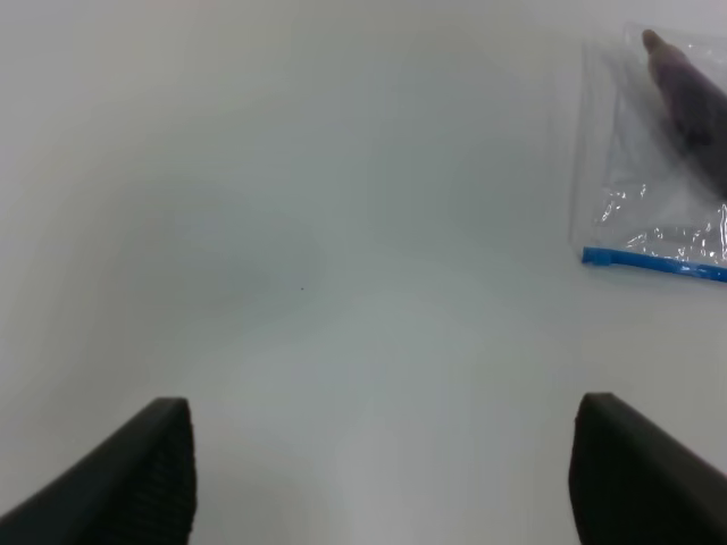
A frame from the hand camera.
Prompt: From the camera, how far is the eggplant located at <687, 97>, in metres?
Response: 0.351

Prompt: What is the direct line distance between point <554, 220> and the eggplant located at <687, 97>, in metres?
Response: 0.100

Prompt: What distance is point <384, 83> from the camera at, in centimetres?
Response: 35.0

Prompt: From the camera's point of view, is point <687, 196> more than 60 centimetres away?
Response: No.

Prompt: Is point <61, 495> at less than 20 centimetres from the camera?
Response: Yes.

